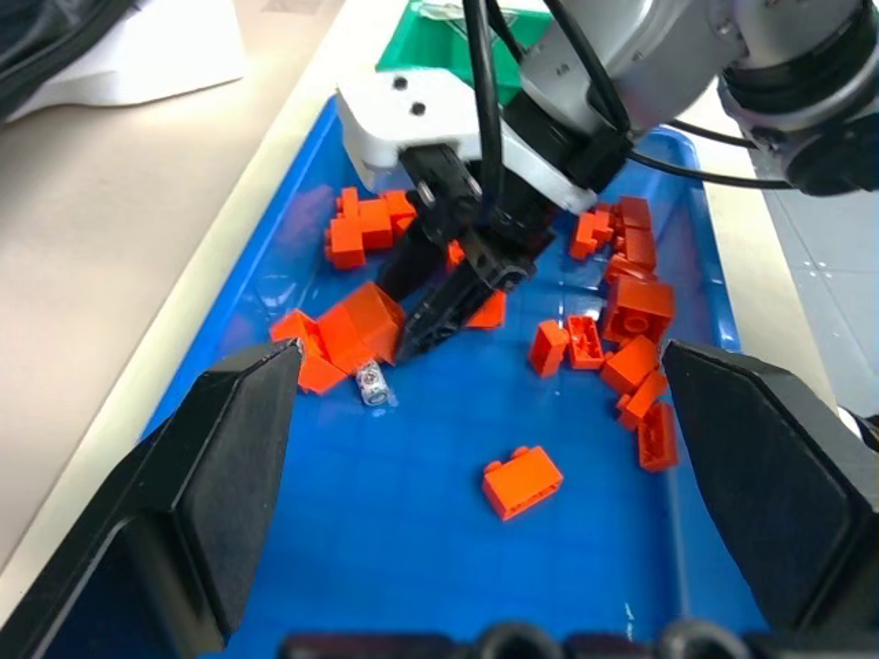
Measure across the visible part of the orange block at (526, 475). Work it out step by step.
Actual span ≈ 3.3 cm
Opposite edges: (487, 498), (551, 461)
Span in the image = √((551 − 487)² + (498 − 461)²) = 74 px
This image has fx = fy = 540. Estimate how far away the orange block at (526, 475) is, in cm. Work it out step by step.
Distance = focal length × actual span ÷ span in the image = 540 × 3.3 ÷ 74 = 24.1 cm
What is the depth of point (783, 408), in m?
0.07
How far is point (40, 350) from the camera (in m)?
0.28
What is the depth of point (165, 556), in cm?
6.1
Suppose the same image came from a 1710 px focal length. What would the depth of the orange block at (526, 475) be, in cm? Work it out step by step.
Distance = focal length × actual span ÷ span in the image = 1710 × 3.3 ÷ 74 = 76.3 cm
